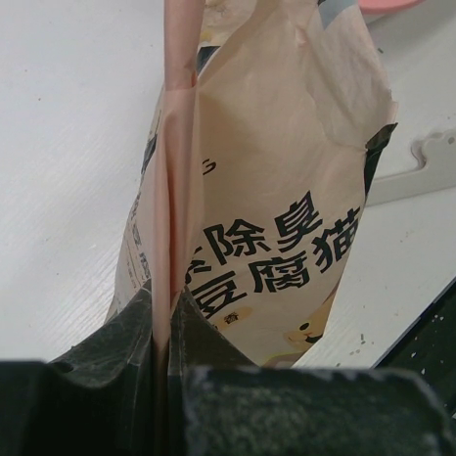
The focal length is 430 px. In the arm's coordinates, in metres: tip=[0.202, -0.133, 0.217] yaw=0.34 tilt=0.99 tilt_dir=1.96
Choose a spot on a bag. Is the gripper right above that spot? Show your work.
Bag: at (274, 124)
Spot straight below the gripper: (199, 283)
Gap right in the image ≈ 0.036 m
Gap up in the image ≈ 0.054 m
Image right, in the arm's axes = (cos(yaw), sin(yaw)) = (cos(0.34), sin(0.34)) = (0.943, 0.333)
Image up, in the arm's axes = (-sin(yaw), cos(yaw)) = (-0.333, 0.943)
Move = gap right · image right + gap up · image up = 0.036 · (0.943, 0.333) + 0.054 · (-0.333, 0.943) = (0.016, 0.063) m
New position = tip + move = (0.202, -0.133) + (0.016, 0.063) = (0.218, -0.070) m
Length of the move = √(0.016² + 0.063²) = 0.065 m
Lined up (within 0.02 m)? 0.065 ≥ 0.02, so no
